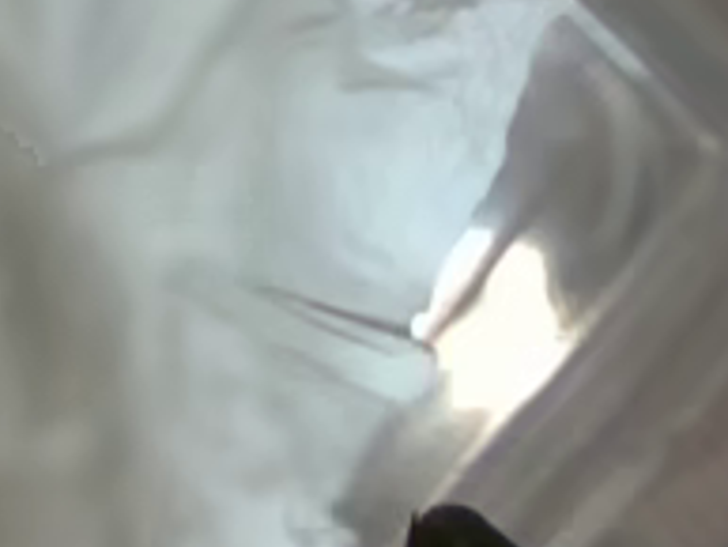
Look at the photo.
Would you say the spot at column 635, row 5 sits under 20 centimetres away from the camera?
no
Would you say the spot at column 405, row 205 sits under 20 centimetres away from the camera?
no
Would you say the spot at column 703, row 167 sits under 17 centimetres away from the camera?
no
